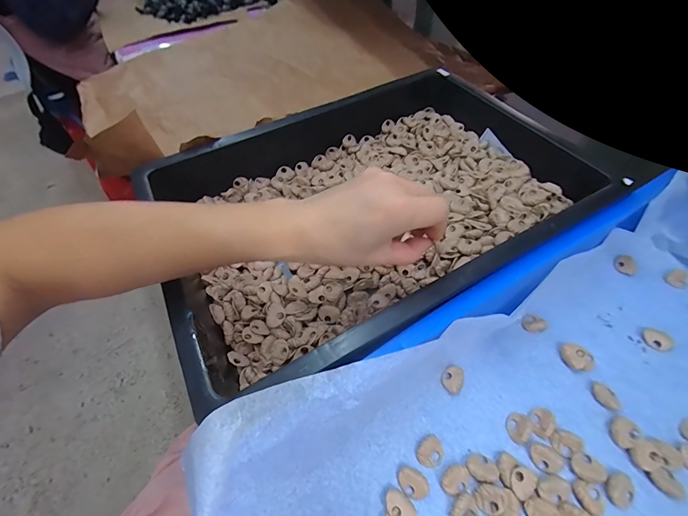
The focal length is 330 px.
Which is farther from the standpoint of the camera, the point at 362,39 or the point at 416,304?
the point at 362,39

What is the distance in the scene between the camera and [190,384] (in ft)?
0.74

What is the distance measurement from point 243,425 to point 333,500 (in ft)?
0.32

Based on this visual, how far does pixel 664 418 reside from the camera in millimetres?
271

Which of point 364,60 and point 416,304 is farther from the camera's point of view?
point 364,60

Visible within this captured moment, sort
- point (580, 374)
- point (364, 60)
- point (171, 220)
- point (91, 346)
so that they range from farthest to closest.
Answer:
point (91, 346)
point (364, 60)
point (580, 374)
point (171, 220)

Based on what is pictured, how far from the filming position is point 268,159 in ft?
1.36

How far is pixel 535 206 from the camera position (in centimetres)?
35.3

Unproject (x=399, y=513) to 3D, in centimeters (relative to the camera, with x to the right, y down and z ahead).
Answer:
(4.1, 18.8, 24.3)

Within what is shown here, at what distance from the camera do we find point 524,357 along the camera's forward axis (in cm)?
30.8

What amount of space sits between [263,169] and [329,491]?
0.35 m

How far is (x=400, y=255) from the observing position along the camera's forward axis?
25.3cm

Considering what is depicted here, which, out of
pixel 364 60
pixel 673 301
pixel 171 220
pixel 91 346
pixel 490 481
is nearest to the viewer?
pixel 171 220

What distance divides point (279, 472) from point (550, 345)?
0.863 feet

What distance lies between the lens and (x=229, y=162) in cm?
38.5

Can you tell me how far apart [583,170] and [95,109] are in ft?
2.40

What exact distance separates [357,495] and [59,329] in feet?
3.98

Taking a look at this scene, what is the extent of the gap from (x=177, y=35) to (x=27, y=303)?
770 mm

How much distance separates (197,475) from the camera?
0.638ft

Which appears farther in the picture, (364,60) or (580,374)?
(364,60)

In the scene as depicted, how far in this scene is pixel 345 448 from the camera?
0.839ft

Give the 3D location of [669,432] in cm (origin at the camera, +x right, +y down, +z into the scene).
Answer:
(26.2, 14.0, 26.5)

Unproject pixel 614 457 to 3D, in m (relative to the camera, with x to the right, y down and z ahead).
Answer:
(0.212, 0.157, 0.258)
